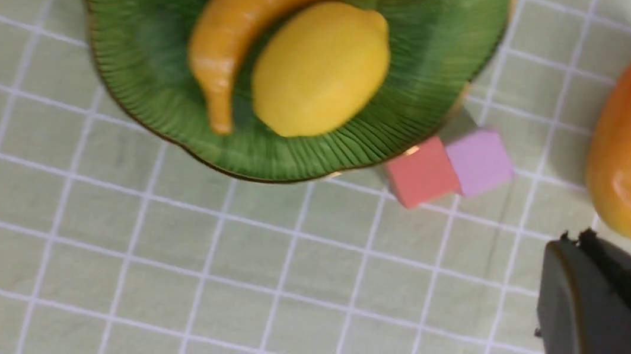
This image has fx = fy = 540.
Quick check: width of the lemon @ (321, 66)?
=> approx. 8.6 cm
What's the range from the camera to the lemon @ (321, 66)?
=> approx. 28.4 cm
